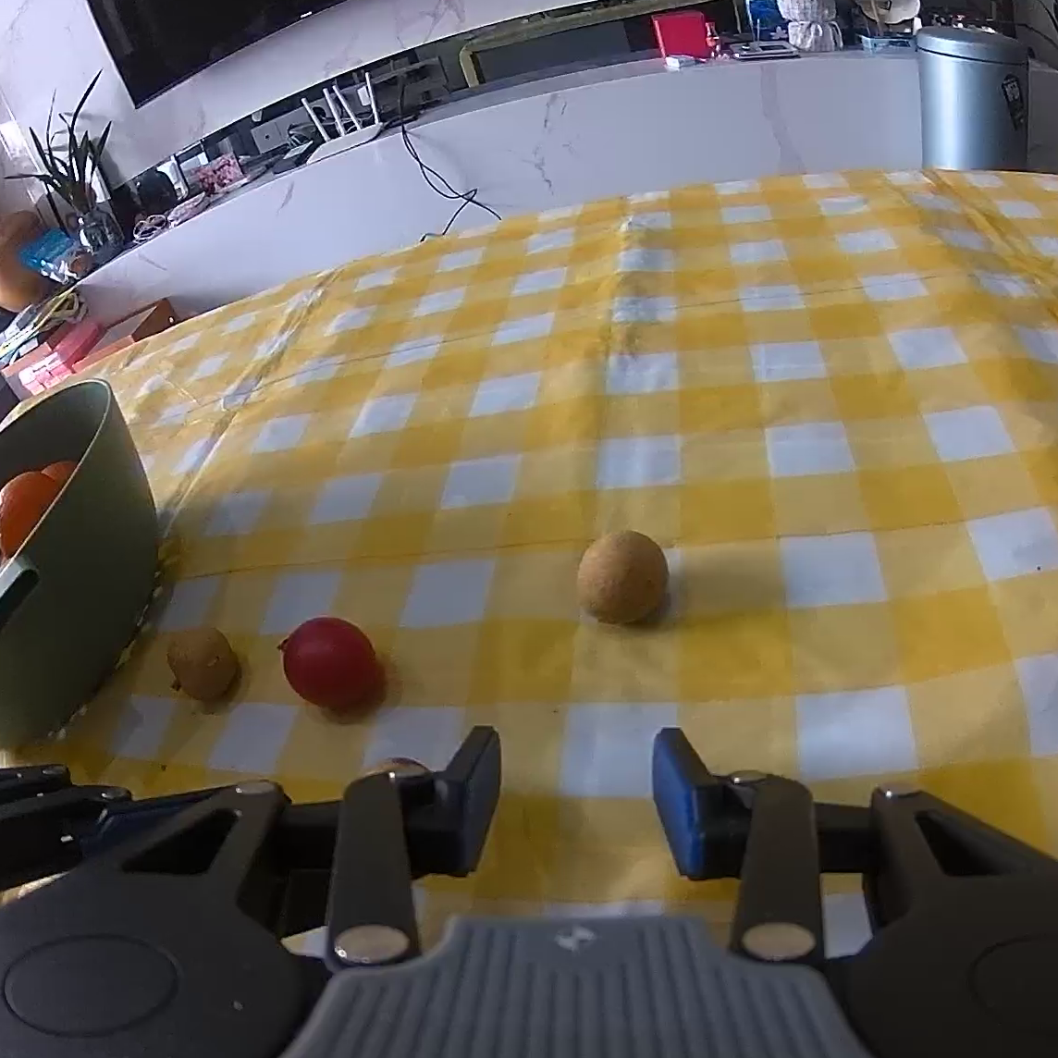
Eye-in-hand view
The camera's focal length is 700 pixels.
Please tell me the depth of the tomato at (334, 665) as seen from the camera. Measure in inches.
Measured from the camera, the tomato at (334, 665) is 7.9 inches away.

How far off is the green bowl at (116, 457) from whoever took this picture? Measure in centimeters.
The green bowl at (116, 457) lies at roughly 23.3 centimeters from the camera.

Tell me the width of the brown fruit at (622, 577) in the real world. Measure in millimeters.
A grasp on the brown fruit at (622, 577) requires a jaw opening of about 27 millimeters.

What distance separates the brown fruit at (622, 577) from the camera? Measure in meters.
Measured from the camera, the brown fruit at (622, 577) is 0.195 meters away.

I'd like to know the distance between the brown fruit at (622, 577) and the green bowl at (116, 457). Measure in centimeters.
The distance from the brown fruit at (622, 577) to the green bowl at (116, 457) is 20.8 centimeters.

